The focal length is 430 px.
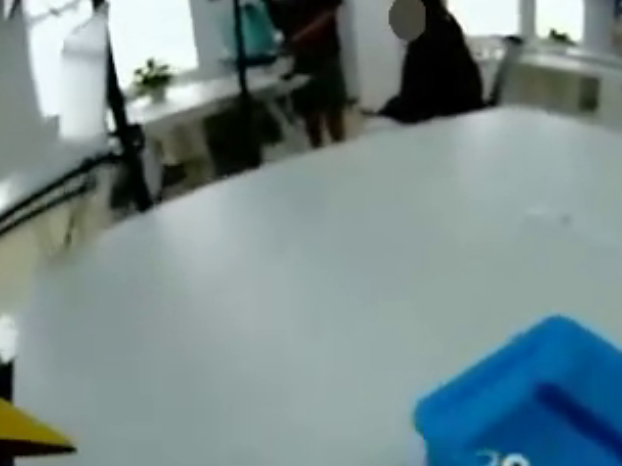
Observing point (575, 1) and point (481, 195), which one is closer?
point (481, 195)

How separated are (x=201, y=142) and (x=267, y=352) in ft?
7.909

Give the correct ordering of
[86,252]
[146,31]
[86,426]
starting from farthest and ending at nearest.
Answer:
1. [146,31]
2. [86,252]
3. [86,426]

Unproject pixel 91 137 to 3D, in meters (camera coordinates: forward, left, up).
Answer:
(0.641, 0.366, 0.166)

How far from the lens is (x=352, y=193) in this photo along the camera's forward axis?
594mm

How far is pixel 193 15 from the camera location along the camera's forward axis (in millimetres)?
3429

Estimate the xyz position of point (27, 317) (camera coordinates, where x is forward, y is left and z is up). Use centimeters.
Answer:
(45.8, 36.5, -8.6)

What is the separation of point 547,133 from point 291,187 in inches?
20.90

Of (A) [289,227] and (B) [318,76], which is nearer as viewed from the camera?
(A) [289,227]

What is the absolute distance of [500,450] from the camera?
21.0 cm

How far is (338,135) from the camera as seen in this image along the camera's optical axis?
2.702 meters

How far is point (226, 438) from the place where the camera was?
25.9cm

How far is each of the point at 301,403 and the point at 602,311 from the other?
0.258 metres

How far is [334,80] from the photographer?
2.531 m

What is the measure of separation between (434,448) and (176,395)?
20.3 centimetres

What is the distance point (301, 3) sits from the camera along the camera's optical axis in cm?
228.0

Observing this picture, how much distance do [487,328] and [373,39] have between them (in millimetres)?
3773

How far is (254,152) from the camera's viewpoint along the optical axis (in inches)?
78.78

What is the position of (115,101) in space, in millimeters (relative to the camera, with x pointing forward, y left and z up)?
(788, 400, 274)

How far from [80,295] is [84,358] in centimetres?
13.8

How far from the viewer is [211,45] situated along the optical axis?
11.797ft

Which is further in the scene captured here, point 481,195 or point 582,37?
point 582,37

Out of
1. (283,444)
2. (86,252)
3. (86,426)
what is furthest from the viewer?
(86,252)
